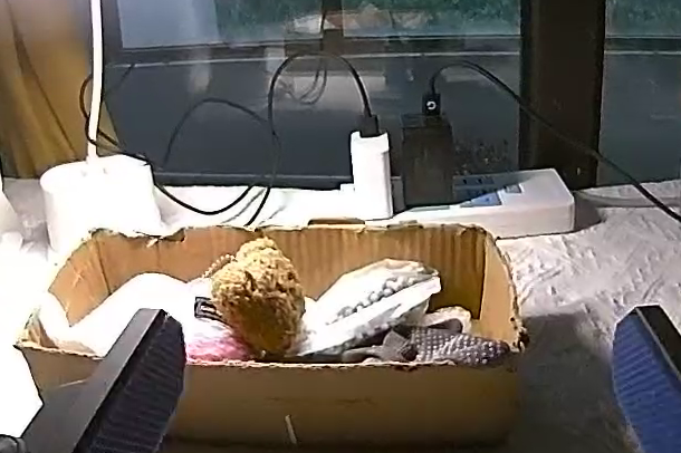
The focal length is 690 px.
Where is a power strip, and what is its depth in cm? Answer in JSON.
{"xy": [500, 194], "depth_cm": 55.9}
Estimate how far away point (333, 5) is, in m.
0.672
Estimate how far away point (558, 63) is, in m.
0.627
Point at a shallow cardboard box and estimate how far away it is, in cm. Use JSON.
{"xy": [341, 403], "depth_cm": 31.2}
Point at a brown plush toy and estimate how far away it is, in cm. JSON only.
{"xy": [256, 294], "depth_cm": 33.5}
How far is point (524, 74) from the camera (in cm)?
67.5
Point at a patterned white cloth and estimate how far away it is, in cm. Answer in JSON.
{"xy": [371, 299], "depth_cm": 35.6}
